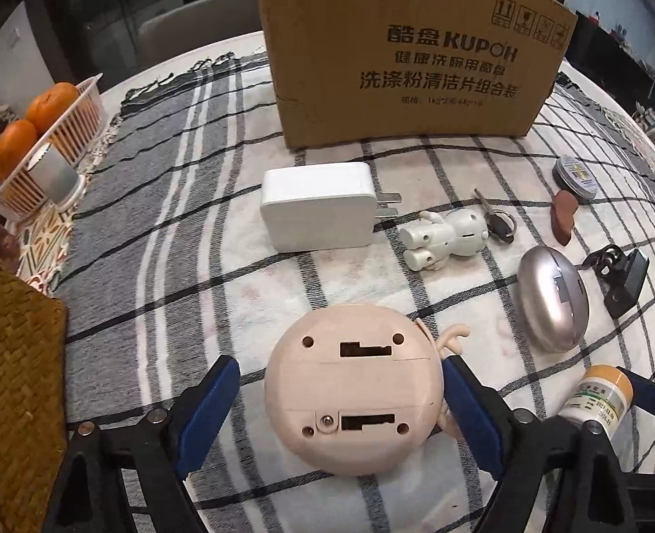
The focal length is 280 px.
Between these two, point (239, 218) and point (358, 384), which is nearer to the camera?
point (358, 384)

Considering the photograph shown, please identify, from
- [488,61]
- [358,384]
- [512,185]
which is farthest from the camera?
[512,185]

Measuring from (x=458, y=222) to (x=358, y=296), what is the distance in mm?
67

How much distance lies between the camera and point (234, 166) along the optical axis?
0.197m

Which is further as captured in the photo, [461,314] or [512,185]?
[512,185]

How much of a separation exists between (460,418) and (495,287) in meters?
0.092

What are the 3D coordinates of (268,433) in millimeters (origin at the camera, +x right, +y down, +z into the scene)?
(-29, 78, 115)

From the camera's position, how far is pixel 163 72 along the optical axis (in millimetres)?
352

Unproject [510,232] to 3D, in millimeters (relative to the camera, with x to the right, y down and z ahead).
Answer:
(117, -23, 153)

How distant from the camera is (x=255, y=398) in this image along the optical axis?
0.403 ft

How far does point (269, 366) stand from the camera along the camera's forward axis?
0.333 feet

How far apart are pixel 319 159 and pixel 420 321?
0.132m

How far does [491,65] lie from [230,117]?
22.8 centimetres

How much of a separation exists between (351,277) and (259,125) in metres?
0.164

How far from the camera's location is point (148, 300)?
149 mm

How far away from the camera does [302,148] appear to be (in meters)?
0.200

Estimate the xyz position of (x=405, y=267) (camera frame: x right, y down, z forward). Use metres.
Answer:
(0.043, 0.000, 0.152)

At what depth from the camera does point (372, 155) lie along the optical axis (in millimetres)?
195

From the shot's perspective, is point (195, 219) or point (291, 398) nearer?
point (291, 398)

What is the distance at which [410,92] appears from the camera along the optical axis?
160mm

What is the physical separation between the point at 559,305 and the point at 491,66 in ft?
0.537

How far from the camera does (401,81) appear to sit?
15.1cm

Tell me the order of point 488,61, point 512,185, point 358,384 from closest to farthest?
point 358,384 → point 488,61 → point 512,185
